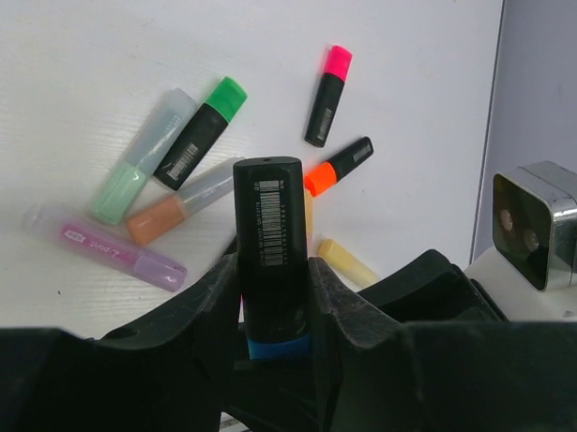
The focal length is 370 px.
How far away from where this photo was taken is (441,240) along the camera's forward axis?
0.557 metres

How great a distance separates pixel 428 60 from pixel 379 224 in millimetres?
234

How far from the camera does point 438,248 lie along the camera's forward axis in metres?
0.554

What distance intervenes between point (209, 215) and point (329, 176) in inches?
5.29

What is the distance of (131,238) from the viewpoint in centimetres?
28.5

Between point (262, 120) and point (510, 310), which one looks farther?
point (262, 120)

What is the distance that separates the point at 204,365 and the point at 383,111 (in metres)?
0.423

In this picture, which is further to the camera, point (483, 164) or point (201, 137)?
point (483, 164)

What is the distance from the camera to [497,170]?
26.09 inches

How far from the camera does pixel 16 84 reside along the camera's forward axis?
9.27 inches

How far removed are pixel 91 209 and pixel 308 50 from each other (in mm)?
254

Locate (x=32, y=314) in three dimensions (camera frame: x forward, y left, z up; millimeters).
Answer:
(251, 178, -68)

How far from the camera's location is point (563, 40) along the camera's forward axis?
1.951ft

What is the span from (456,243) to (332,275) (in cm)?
53.4

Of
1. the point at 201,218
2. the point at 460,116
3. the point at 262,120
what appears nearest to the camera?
the point at 201,218

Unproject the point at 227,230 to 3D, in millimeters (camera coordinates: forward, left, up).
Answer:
(336, 56, -13)

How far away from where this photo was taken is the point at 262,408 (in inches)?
6.20

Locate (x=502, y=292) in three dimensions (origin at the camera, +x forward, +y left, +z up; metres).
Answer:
(0.156, -0.092, -0.033)

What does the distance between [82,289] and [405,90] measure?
0.423 metres

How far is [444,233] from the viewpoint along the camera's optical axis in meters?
0.559

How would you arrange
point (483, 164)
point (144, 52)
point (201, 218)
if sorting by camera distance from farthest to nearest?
point (483, 164) → point (201, 218) → point (144, 52)

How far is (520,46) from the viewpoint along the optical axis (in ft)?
2.111

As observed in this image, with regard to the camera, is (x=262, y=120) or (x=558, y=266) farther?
(x=262, y=120)
